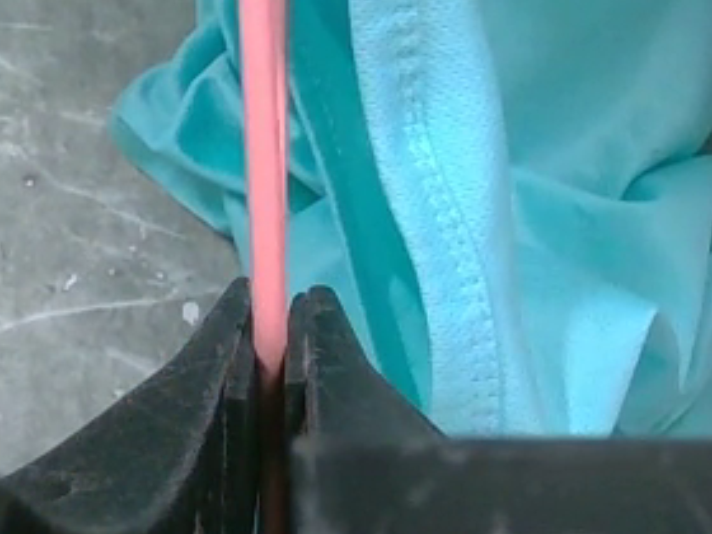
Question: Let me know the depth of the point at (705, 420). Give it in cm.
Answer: 32.5

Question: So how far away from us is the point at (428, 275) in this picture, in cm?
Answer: 18.8

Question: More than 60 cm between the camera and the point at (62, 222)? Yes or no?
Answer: no

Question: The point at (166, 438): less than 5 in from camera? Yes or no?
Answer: yes

